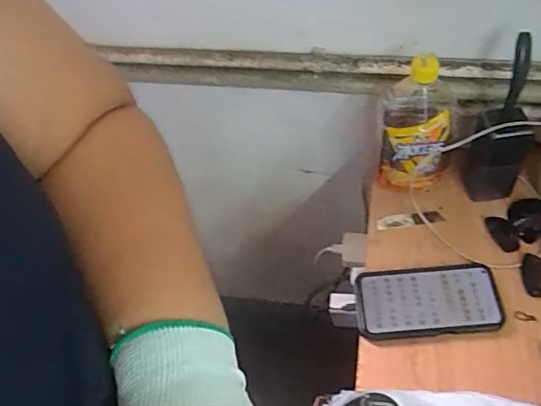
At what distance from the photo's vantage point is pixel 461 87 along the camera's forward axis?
2.078 ft

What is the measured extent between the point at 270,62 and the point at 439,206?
29.2cm

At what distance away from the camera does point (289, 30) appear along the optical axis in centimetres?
68.6

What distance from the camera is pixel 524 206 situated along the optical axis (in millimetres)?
659

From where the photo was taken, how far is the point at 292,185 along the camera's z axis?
934 mm

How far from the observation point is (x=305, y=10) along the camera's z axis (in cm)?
64.7

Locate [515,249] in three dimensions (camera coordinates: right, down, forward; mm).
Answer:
(310, 58, 626)

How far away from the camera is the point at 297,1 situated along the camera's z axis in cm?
63.3

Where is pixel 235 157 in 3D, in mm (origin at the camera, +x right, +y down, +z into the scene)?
(-58, -83, 915)

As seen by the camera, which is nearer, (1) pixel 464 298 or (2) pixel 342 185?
(1) pixel 464 298

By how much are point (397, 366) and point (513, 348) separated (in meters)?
0.131

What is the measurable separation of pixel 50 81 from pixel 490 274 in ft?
1.692

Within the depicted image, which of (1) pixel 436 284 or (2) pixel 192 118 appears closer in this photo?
(1) pixel 436 284

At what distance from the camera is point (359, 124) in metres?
0.720

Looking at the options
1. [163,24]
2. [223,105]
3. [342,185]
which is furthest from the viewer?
[342,185]

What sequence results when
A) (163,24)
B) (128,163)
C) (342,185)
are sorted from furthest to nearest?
(342,185)
(163,24)
(128,163)

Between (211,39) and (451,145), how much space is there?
0.356 meters

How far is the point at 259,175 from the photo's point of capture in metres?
0.939

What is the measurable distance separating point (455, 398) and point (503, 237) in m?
0.279

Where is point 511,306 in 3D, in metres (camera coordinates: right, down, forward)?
(0.284, 0.121, 0.588)

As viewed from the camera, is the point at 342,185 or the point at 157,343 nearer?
the point at 157,343

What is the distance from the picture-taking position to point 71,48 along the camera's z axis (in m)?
0.310

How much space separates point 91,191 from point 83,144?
3.7cm
